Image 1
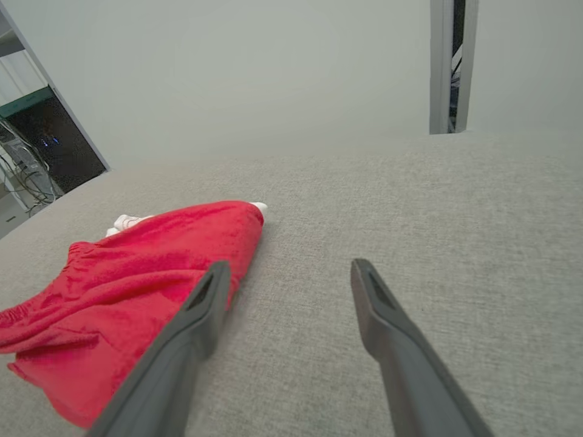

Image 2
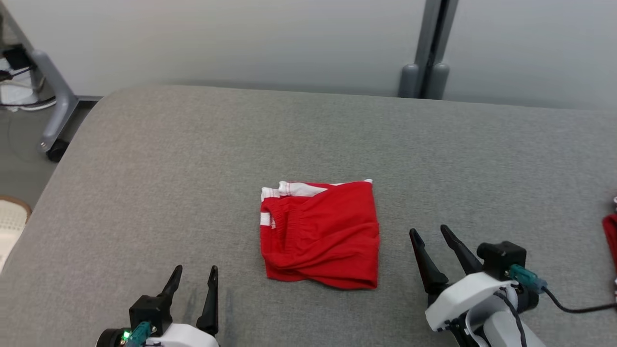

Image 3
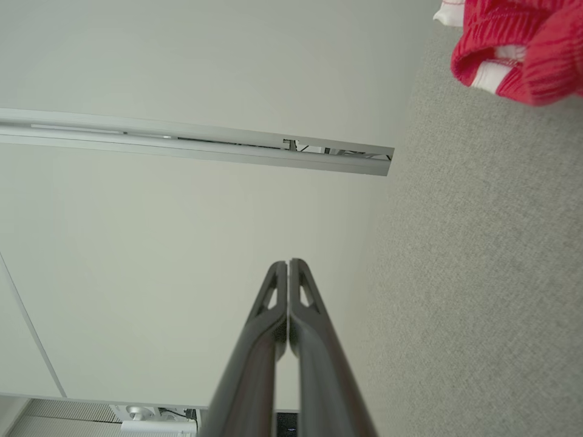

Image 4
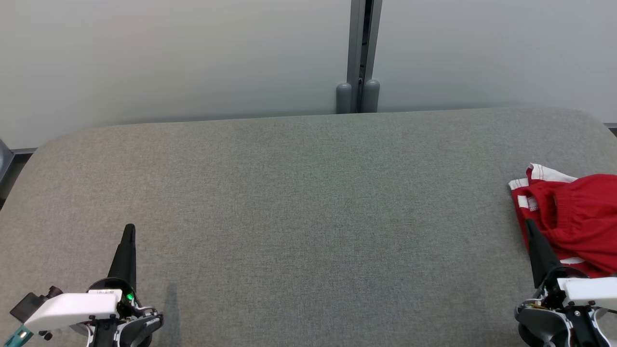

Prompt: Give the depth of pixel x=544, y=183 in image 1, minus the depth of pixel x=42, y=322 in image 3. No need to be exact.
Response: -62 centimeters.

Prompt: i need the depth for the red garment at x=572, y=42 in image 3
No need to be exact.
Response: 9 centimeters.

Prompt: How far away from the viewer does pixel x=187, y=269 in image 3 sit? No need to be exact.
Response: 79 centimeters.

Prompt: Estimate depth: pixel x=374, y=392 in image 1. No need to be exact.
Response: 13 centimeters.

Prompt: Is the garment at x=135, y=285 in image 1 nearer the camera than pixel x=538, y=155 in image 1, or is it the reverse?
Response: The garment at x=135, y=285 in image 1.

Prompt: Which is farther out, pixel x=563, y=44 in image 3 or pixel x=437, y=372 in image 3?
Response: Pixel x=437, y=372 in image 3.

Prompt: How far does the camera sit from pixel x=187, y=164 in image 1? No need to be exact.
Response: 46 centimeters.

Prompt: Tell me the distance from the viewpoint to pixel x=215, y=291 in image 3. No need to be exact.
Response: 82 centimeters.

